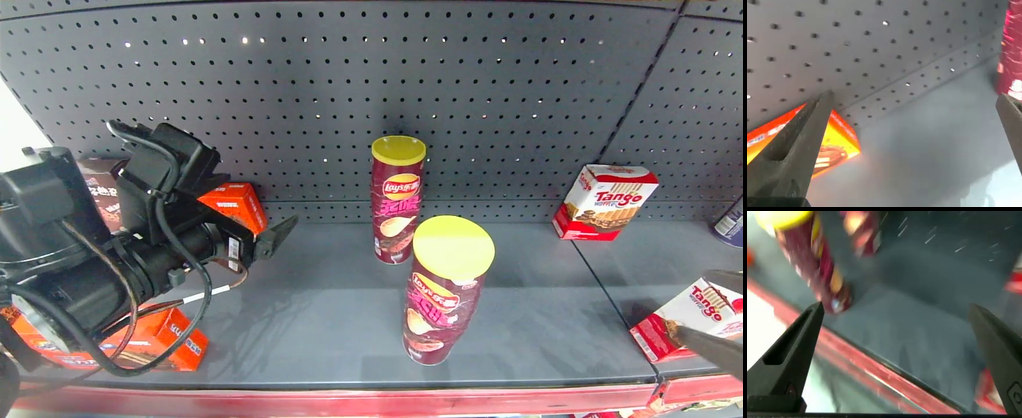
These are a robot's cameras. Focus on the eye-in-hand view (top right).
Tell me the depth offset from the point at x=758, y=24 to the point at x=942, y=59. Around 4 inches.
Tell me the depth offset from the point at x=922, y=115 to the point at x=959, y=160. Around -2 inches.
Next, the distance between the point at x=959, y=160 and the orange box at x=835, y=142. Around 6 inches.
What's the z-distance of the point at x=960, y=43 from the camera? Around 12 inches.
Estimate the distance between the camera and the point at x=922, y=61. Around 12 inches.
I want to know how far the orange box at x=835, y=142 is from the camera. Around 11 inches.
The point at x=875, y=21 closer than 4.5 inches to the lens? No.
